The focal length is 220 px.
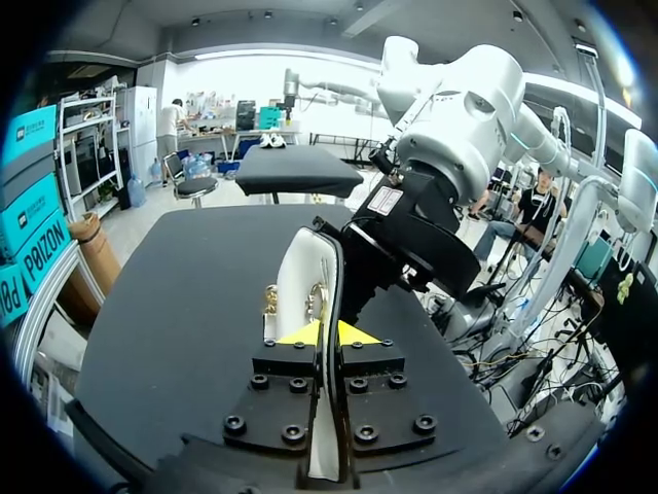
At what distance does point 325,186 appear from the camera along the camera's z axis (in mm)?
1116

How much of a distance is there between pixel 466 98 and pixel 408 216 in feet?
0.45

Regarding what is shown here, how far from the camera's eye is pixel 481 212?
3.56 meters

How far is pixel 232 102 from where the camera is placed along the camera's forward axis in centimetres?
371.0

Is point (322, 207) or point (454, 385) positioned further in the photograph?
point (322, 207)

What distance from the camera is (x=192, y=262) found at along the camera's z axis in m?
0.43

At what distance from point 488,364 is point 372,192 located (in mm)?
1214

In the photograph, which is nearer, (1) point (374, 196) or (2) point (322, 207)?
(1) point (374, 196)

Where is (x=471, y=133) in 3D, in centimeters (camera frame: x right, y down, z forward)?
(11.9, -9.3, 13.6)

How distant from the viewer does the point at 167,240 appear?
481 millimetres

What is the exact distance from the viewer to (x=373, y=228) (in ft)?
0.52

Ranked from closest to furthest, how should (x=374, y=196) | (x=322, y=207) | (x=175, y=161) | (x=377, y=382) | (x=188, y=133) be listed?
1. (x=377, y=382)
2. (x=374, y=196)
3. (x=322, y=207)
4. (x=175, y=161)
5. (x=188, y=133)

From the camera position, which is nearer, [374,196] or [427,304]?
[374,196]

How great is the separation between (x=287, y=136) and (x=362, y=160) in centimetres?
177.8

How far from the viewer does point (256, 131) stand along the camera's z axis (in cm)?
371.8

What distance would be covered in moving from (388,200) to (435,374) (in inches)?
11.46

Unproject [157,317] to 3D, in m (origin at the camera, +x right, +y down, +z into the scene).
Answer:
(-0.311, 0.133, 0.288)

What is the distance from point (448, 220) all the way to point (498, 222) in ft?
7.32

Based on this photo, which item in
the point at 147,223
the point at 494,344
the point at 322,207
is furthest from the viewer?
the point at 147,223

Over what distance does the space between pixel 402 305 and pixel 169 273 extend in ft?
1.65

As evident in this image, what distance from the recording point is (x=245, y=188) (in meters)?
1.01

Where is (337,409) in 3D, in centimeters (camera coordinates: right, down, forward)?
(0.4, 6.9, 7.2)

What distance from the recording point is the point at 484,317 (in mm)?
912
